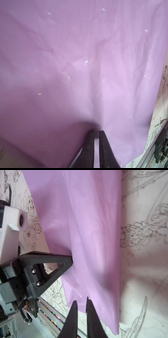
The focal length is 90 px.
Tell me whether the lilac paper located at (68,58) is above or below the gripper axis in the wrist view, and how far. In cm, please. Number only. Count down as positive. -7.4
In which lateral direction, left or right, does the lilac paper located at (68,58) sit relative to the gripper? left
